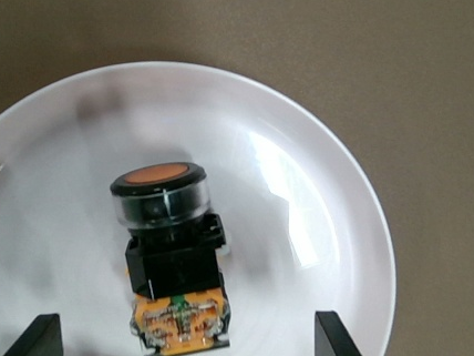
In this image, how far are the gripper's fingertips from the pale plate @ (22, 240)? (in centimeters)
7.1
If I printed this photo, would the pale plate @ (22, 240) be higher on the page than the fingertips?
yes
